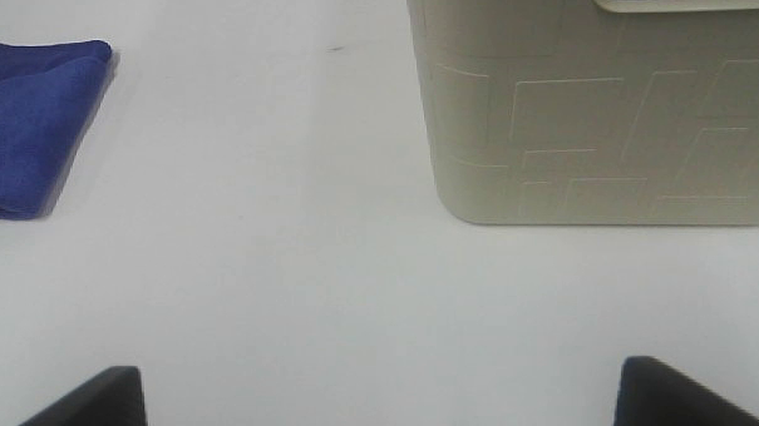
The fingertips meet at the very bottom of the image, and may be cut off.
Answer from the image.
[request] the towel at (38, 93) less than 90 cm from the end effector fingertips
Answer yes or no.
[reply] Yes
